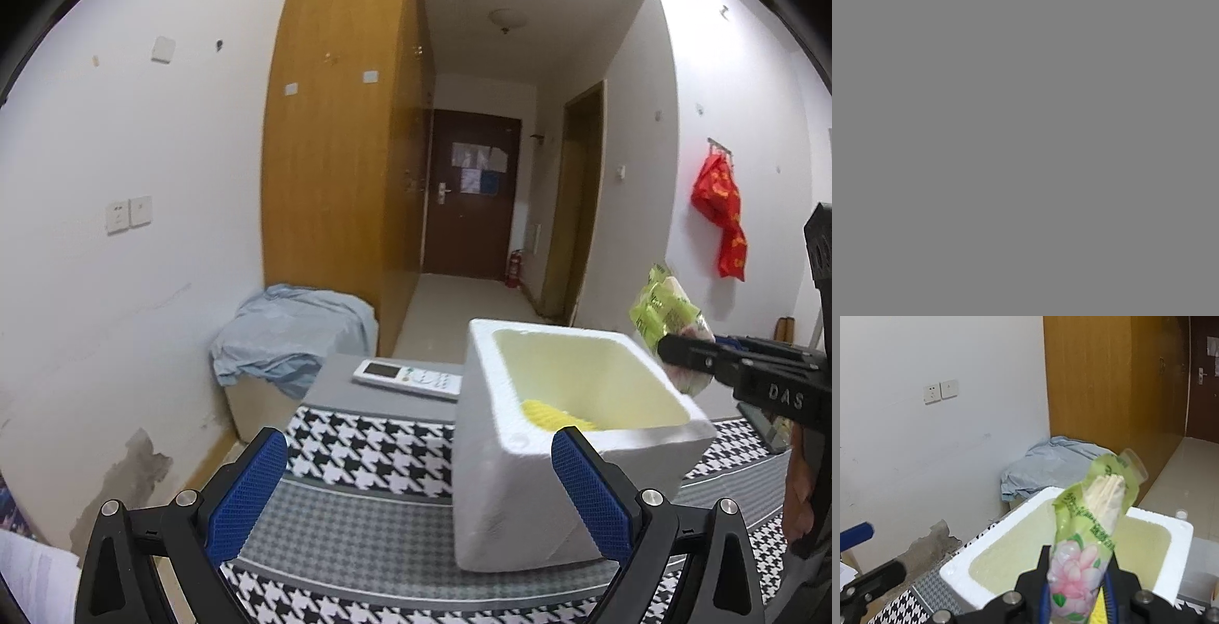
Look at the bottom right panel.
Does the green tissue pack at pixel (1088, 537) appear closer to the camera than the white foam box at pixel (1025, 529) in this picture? yes
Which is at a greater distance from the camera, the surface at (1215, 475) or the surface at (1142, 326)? the surface at (1215, 475)
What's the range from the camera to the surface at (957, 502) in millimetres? 1213 mm
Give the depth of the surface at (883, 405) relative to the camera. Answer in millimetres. 832 mm
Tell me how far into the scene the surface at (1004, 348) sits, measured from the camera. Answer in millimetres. 1199 mm
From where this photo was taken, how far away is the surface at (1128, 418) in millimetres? 1216 mm
